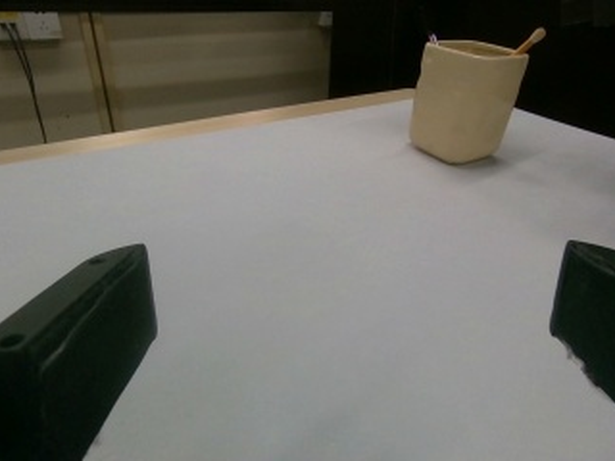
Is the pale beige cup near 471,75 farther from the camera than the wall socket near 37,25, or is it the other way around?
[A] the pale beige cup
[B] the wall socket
B
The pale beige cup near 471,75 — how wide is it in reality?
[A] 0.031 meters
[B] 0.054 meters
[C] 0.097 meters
C
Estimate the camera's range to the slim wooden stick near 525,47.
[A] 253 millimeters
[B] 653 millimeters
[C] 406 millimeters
C
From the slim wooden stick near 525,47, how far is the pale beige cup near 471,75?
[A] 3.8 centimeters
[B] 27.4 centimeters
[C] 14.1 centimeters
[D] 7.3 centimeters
D
